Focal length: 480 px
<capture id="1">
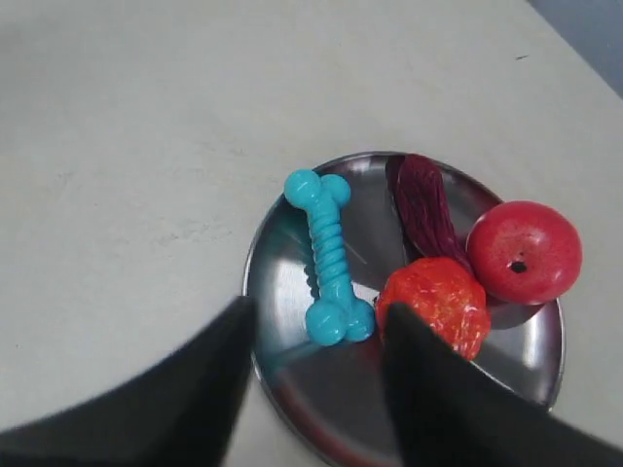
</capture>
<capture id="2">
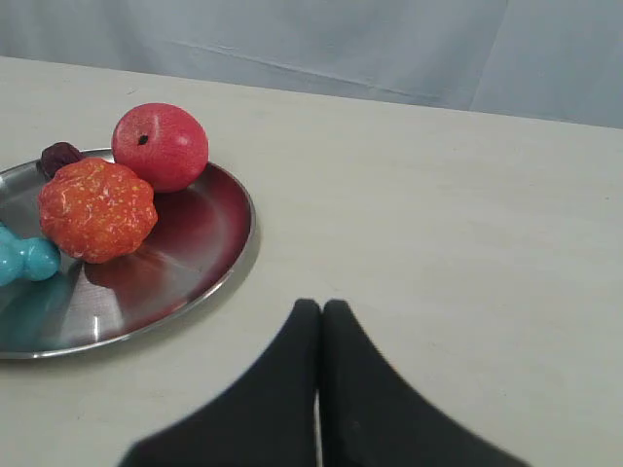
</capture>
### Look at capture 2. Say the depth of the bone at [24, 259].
approximately 35.5cm

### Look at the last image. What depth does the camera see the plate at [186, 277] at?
approximately 37.6cm

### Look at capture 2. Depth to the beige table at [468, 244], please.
approximately 43.2cm

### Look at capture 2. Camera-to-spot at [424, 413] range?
approximately 7.0cm

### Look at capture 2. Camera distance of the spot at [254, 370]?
approximately 8.2cm

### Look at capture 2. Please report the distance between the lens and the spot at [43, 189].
approximately 36.4cm

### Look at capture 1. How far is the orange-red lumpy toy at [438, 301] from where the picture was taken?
approximately 33.2cm

